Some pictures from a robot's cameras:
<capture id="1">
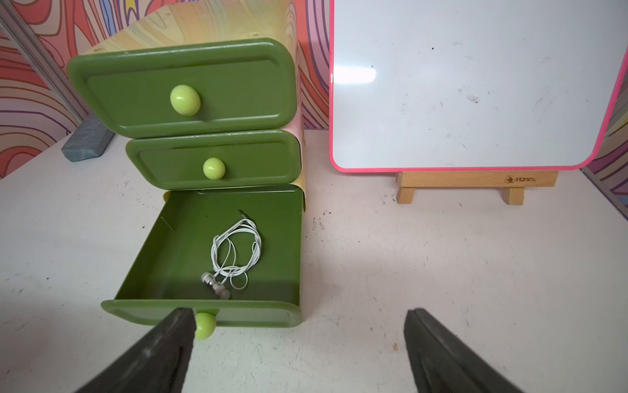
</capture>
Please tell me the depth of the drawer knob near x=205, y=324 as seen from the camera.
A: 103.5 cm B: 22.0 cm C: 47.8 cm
B
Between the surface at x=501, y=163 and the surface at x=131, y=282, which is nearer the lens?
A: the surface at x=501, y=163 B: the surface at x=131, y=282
B
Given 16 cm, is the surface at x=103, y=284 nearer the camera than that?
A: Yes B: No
B
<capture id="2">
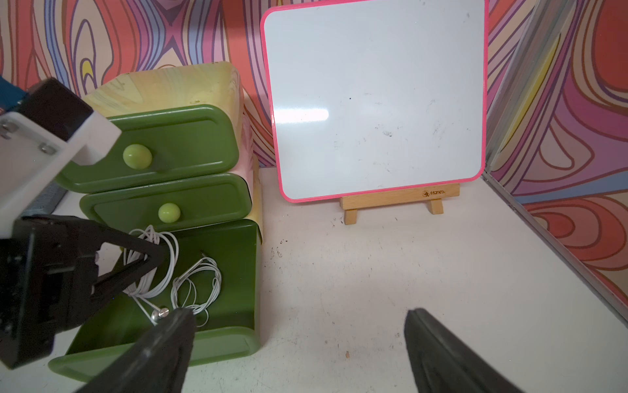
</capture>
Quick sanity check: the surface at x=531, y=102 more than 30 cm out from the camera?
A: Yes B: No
A
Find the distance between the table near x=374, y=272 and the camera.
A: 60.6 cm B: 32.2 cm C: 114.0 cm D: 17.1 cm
B
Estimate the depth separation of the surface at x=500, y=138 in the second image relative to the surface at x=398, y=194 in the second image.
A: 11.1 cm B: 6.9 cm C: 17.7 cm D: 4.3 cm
A
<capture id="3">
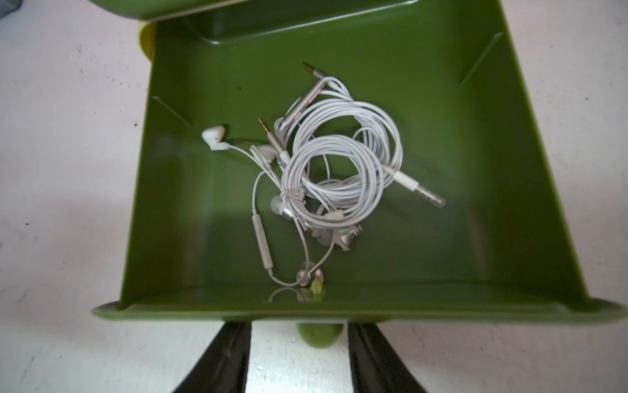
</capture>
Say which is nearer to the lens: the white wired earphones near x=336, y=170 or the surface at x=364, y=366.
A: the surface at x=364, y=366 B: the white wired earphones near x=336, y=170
A
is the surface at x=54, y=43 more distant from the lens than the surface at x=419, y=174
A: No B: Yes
B
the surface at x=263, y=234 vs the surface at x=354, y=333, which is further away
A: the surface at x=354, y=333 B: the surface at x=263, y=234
B
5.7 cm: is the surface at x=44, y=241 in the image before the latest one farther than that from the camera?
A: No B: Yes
B
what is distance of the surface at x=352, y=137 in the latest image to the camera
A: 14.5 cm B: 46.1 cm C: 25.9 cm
A
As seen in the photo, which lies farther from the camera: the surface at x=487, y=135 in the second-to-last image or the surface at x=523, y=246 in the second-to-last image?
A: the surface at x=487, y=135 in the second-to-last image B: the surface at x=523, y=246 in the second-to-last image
A
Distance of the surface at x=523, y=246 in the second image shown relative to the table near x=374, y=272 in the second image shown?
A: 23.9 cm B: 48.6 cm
A
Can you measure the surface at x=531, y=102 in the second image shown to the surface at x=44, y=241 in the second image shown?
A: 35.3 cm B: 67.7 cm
B
